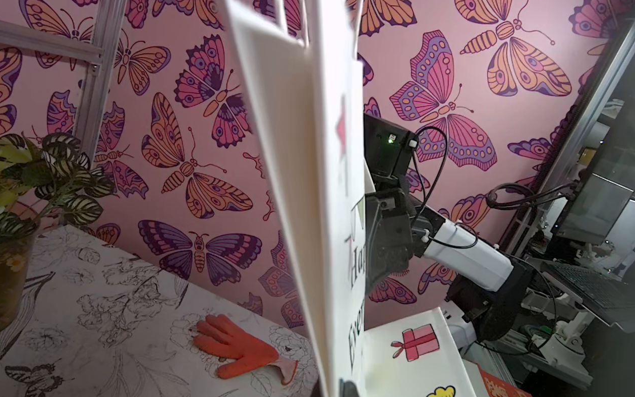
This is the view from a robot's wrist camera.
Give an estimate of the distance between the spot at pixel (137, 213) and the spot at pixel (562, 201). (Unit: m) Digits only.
0.973
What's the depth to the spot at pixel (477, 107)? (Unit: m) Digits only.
0.690
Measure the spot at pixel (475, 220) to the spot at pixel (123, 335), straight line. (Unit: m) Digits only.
0.735
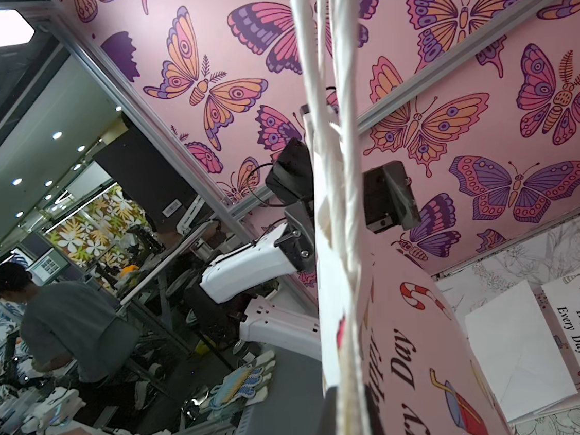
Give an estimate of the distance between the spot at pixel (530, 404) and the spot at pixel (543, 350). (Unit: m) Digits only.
0.080
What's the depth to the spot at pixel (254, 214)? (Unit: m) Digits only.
0.926
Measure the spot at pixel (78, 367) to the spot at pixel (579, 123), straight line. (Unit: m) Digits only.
2.974
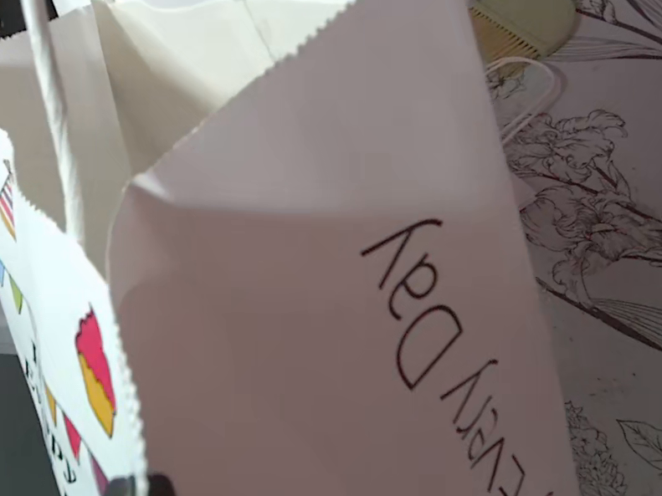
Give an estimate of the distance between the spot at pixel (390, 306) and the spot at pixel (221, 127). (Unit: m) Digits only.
0.051
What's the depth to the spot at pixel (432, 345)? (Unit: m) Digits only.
0.133
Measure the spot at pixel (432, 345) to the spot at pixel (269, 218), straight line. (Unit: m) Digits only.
0.051
